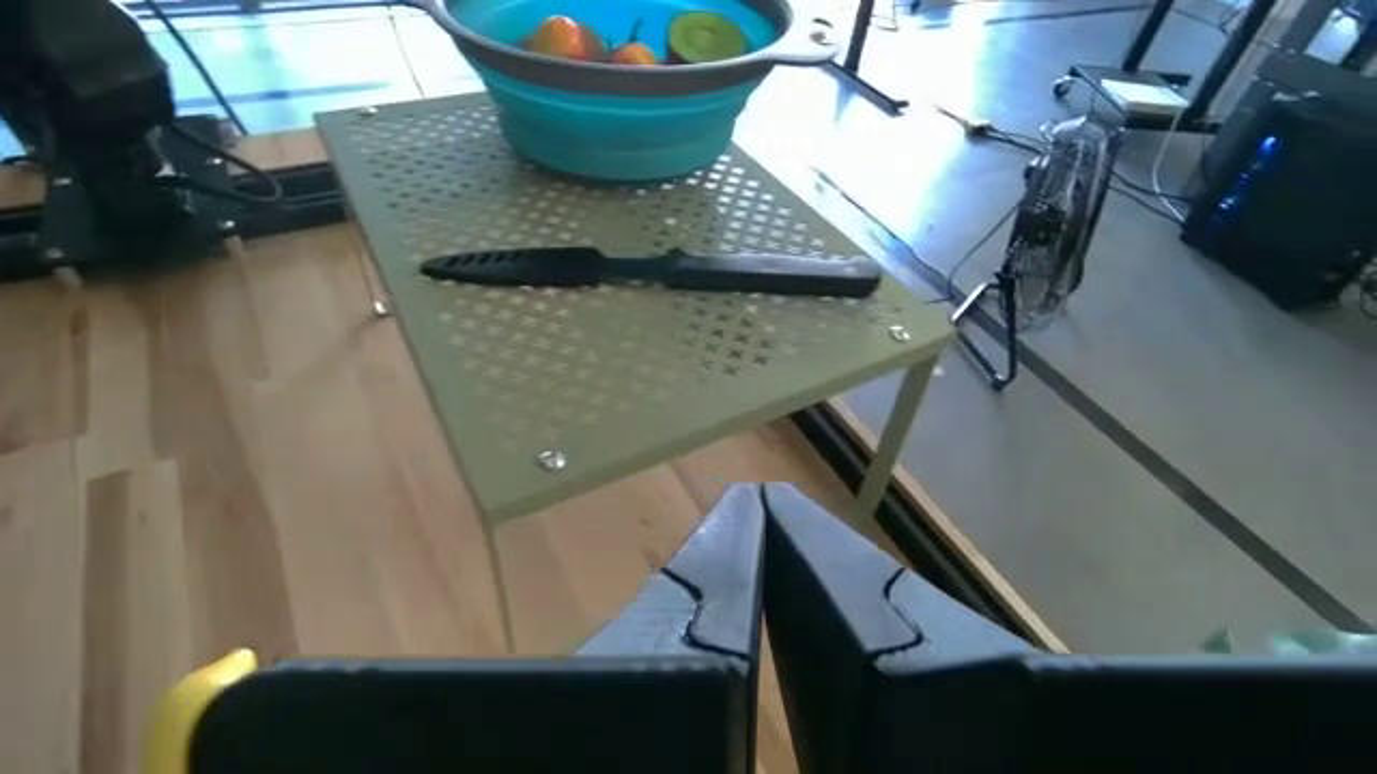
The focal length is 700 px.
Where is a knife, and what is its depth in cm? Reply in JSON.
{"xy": [547, 267], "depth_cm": 32.7}
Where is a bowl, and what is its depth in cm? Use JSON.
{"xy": [609, 121], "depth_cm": 33.7}
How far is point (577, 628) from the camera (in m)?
0.36
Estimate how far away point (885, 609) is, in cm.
6.5
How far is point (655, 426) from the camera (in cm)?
27.2
